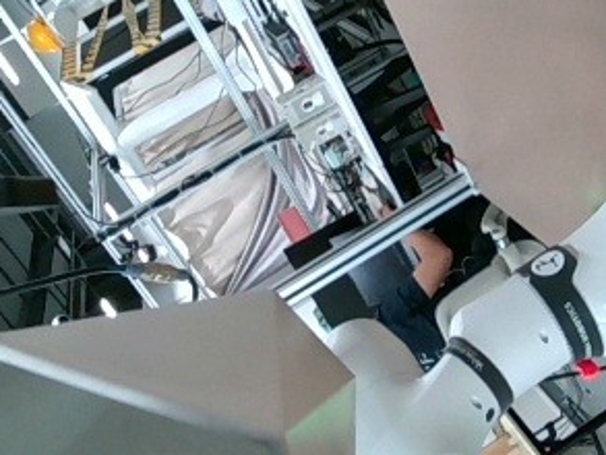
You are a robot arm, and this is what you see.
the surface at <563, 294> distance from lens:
82.6 centimetres
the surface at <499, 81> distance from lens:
106.4 centimetres
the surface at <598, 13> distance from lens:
69.7 centimetres
